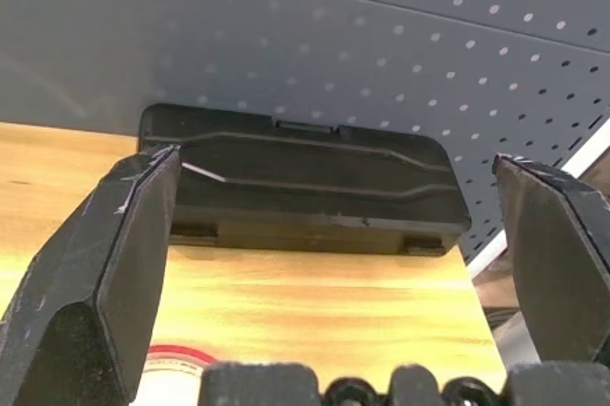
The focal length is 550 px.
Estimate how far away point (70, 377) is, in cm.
7.4
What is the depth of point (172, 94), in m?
0.326
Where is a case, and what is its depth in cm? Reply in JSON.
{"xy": [304, 196], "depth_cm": 30.5}
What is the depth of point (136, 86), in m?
0.319
